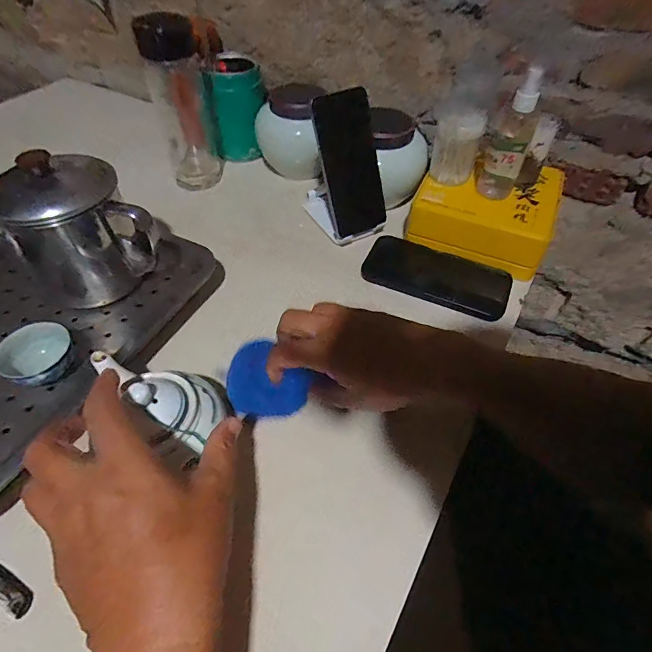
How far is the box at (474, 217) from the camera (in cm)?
53.9
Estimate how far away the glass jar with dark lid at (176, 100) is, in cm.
57.4
